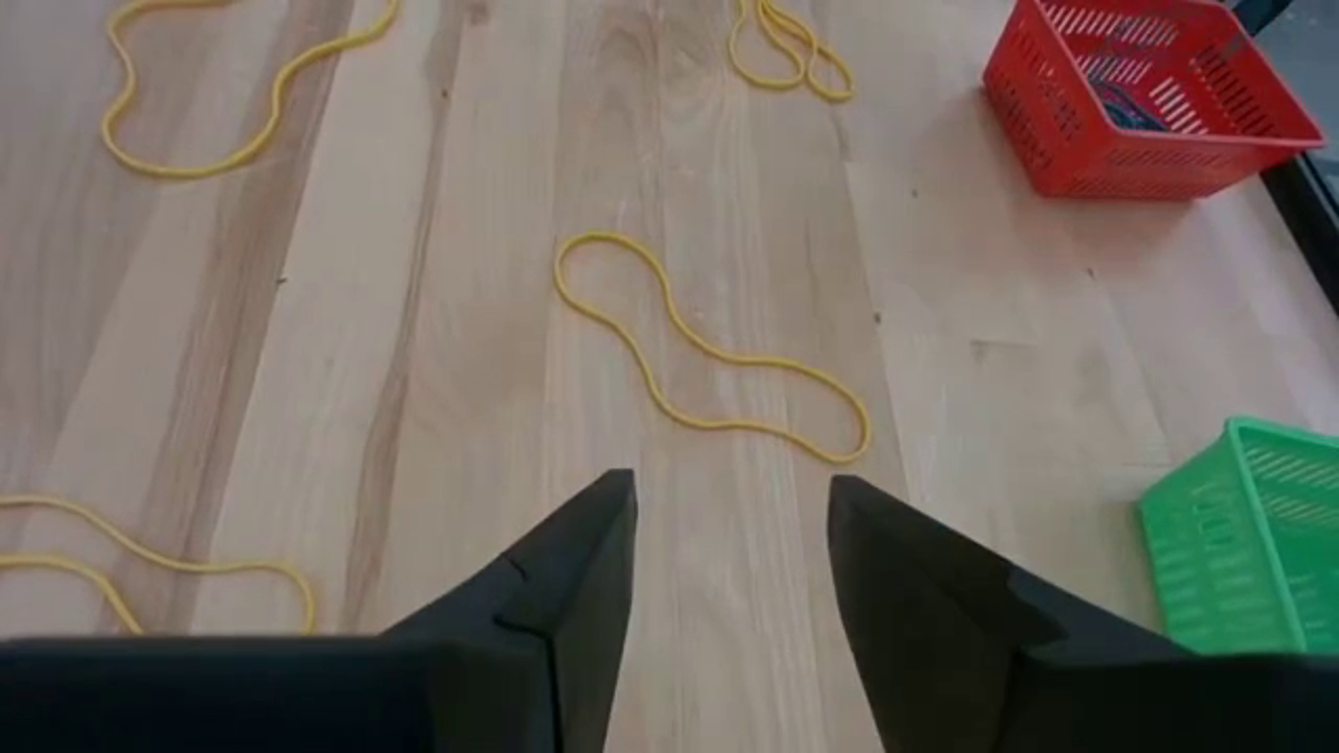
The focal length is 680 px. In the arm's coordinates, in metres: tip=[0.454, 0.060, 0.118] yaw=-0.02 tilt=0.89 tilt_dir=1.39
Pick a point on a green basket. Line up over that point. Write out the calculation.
Green basket: pixel (1239, 511)
Going straight down, the gripper lands at: (631, 625)
Offset right in the image ≈ 0.205 m
Offset up in the image ≈ 0.037 m
Image right, in the arm's axes = (cos(yaw), sin(yaw)) = (cos(-0.02), sin(-0.02)) = (1.000, -0.020)
Image up, in the arm's axes = (-sin(yaw), cos(yaw)) = (0.020, 1.000)
Move = offset right × image right + offset up × image up = 0.205 × (1.000, -0.020) + 0.037 × (0.020, 1.000) = (0.206, 0.033) m
Target = tip + move = (0.454, 0.060) + (0.206, 0.033) = (0.660, 0.093) m
Distance to move = √(0.206² + 0.033²) = 0.209 m
Already lined up (within 0.02 m)? 0.209 ≥ 0.02, so no
